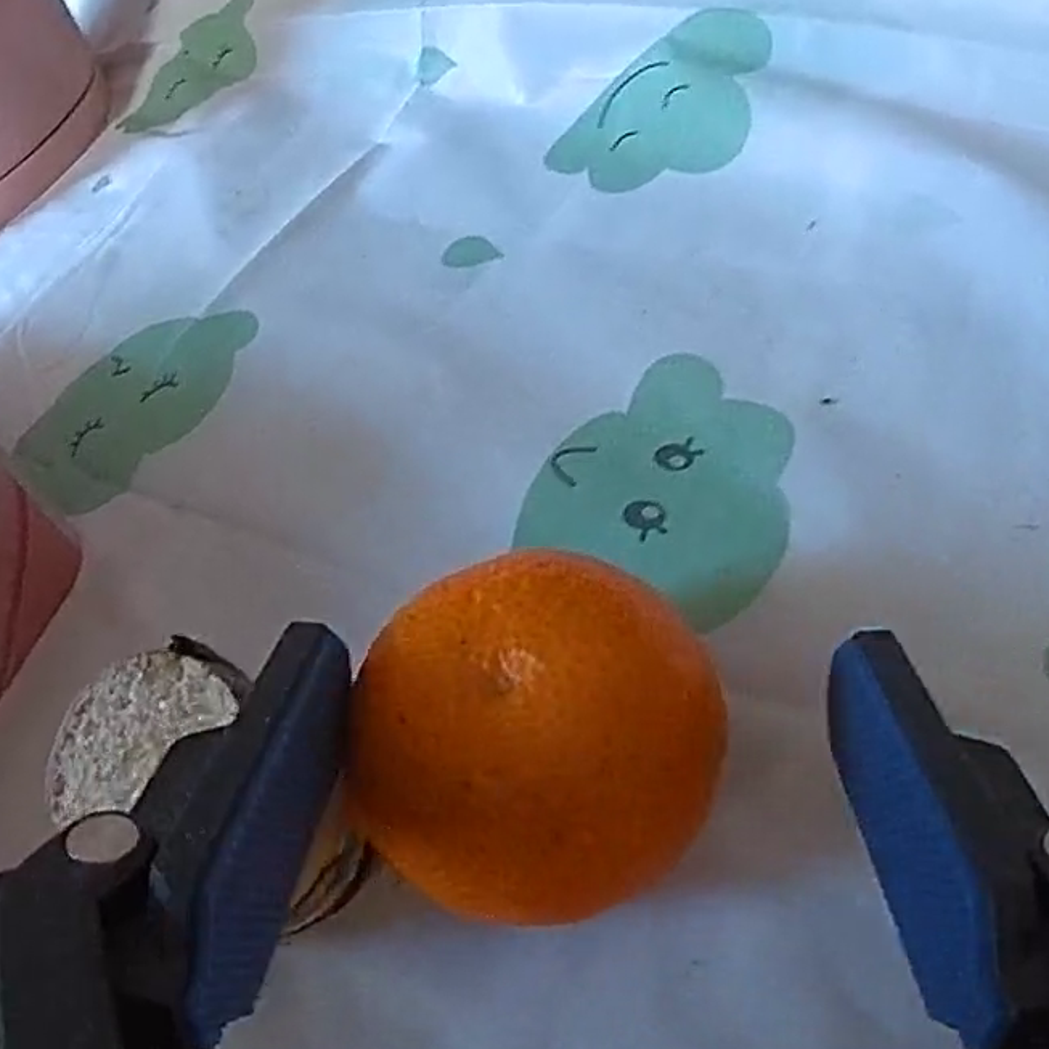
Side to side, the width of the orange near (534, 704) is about 0.043 m.
